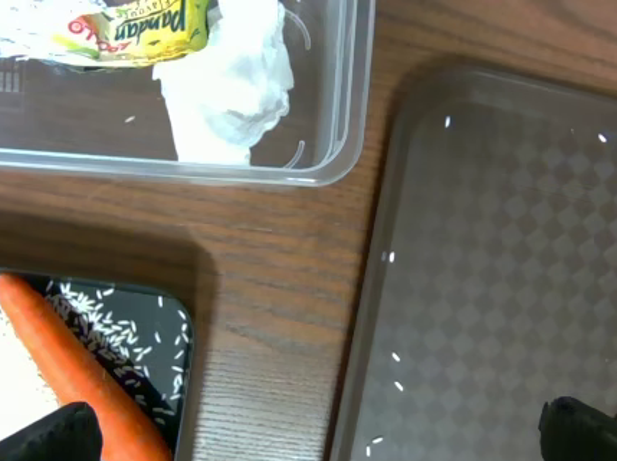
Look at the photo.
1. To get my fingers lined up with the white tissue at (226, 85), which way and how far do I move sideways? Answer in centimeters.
5.0 centimeters to the left.
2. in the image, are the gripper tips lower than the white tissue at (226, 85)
Yes.
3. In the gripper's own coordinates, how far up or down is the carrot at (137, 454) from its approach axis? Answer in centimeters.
12.9 centimeters down.
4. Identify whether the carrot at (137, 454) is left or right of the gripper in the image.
Left.
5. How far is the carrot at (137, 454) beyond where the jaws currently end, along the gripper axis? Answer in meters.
Approximately 0.104 meters.
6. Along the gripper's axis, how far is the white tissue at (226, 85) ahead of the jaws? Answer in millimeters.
Approximately 192 millimeters.
